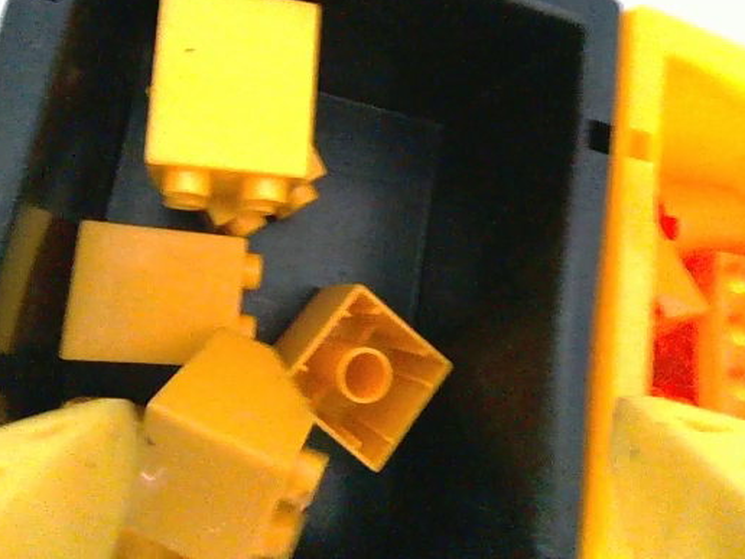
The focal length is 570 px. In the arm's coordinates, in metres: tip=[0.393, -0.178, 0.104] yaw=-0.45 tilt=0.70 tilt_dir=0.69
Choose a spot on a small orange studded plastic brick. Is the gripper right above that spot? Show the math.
Small orange studded plastic brick: pixel (152, 291)
Where the gripper would land: (307, 393)
Gap right in the picture ≈ -0.036 m
Gap up in the picture ≈ 0.025 m
Picture right, in the arm's axes = (cos(yaw), sin(yaw)) = (cos(-0.45), sin(-0.45)) = (0.900, -0.435)
Picture up, in the arm's axes = (-sin(yaw), cos(yaw)) = (0.435, 0.900)
Move = gap right · picture right + gap up · picture up = -0.036 · (0.900, -0.435) + 0.025 · (0.435, 0.900) = (-0.022, 0.038) m
Target = tip + move = (0.393, -0.178) + (-0.022, 0.038) = (0.371, -0.140) m
Distance to move = √((-0.022)² + 0.038²) = 0.044 m
Lined up (within 0.02 m)? 0.044 ≥ 0.02, so no
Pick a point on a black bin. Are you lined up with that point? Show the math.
Black bin: pixel (469, 64)
Where the gripper would land: (307, 393)
Gap right in the picture ≈ 0.041 m
Gap up in the picture ≈ 0.085 m
Picture right, in the arm's axes = (cos(yaw), sin(yaw)) = (cos(-0.45), sin(-0.45)) = (0.900, -0.435)
Picture up, in the arm's axes = (-sin(yaw), cos(yaw)) = (0.435, 0.900)
Move = gap right · picture right + gap up · picture up = 0.041 · (0.900, -0.435) + 0.085 · (0.435, 0.900) = (0.074, 0.059) m
Target = tip + move = (0.393, -0.178) + (0.074, 0.059) = (0.467, -0.119) m
Distance to move = √(0.074² + 0.059²) = 0.095 m
Lined up (within 0.02 m)? 0.095 ≥ 0.02, so no
